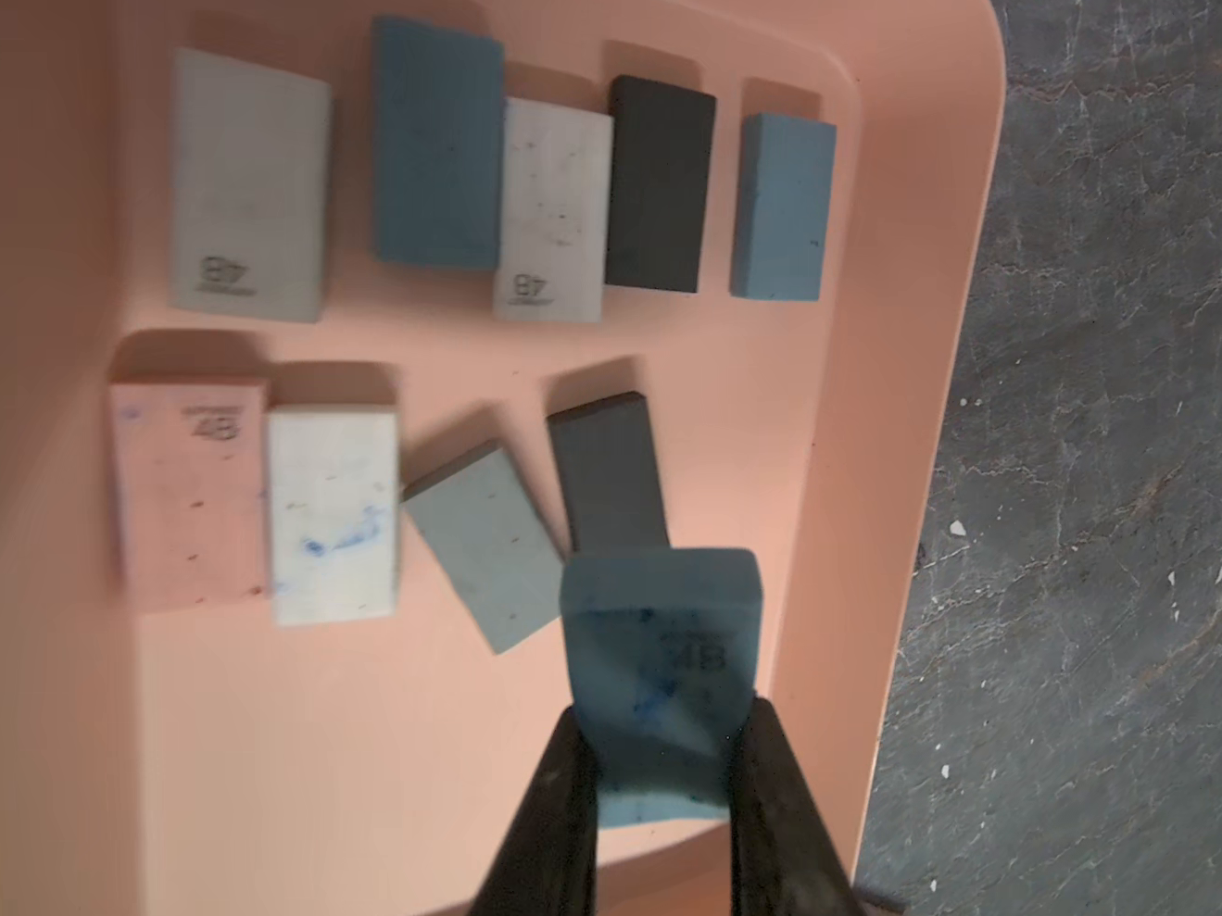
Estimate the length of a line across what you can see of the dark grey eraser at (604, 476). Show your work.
Real size: about 2.4 cm
Edges: (560, 485), (658, 466)
Size in pixels = sqrt((658 - 560)^2 + (485 - 466)^2) = 100 px
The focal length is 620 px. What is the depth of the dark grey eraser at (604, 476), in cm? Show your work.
Depth = focal length * real size / size in pixels = 620 * 2.4 / 100 = 14.9 cm
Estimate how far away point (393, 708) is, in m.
0.153
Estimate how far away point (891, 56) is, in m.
0.155
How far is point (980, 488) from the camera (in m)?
0.228
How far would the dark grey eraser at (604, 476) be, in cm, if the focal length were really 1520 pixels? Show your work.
Depth = focal length * real size / size in pixels = 1520 * 2.4 / 100 = 36.5 cm
